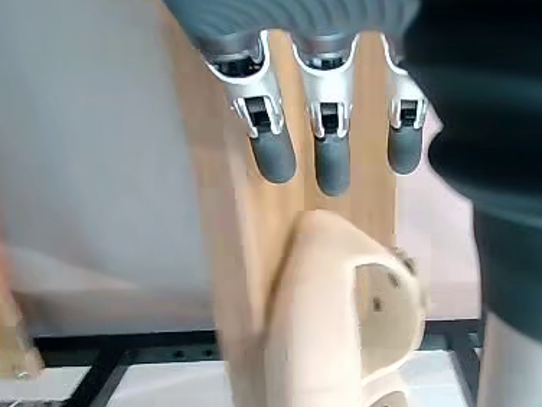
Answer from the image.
1. Tell me if the spot at (541, 342) is nearer to the camera than 8.5cm. Answer yes or no.
yes
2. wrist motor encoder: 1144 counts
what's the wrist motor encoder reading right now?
1144 counts
3. The spot at (283, 293) or the spot at (241, 51), which one's closer?
the spot at (241, 51)
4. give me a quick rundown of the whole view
A robot hand with dark-tipped, silver-jointed fingers reaches in from the top, with a thick black part on the right. Below the fingers is a smooth cream object with a large opening, against a light wooden board. There's a plain grey surface on the left and a black frame with white areas along the bottom.
5. depth of the cream slippers seen at (339, 365)
roughly 13.1cm
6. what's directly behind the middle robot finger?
a light wooden board
7. What's the z-distance of the spot at (284, 368) from the camera?
roughly 12.6cm
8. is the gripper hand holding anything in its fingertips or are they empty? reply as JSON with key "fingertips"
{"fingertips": "empty"}
